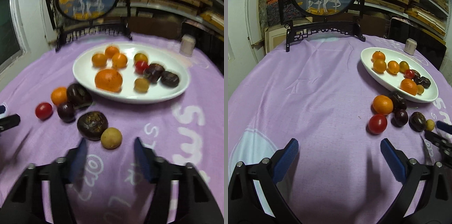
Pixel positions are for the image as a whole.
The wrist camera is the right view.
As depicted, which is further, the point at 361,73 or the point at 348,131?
the point at 361,73

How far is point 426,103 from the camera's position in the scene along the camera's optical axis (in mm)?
210

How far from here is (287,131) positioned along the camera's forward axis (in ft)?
0.491

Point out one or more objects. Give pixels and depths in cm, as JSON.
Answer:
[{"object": "tabletop", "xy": [304, 103], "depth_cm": 18.3}]

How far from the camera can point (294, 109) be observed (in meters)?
0.175

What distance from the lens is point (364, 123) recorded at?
170 mm

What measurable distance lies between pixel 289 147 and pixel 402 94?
209 millimetres

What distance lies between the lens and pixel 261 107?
6.62 inches

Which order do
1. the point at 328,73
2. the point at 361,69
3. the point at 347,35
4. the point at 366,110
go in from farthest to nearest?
the point at 347,35 > the point at 361,69 > the point at 328,73 > the point at 366,110

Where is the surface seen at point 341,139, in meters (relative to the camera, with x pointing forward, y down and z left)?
(0.150, 0.040, -0.002)

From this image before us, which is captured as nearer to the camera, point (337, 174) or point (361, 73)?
point (337, 174)

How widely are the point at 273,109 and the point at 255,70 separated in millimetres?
232

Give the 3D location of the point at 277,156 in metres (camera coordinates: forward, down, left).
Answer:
(0.075, 0.039, 0.054)

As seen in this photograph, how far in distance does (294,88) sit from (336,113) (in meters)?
0.108

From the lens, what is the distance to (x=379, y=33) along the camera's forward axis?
2.972ft

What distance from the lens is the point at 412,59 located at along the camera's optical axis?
37.8cm

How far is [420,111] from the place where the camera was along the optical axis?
0.635 ft

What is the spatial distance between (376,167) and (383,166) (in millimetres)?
10
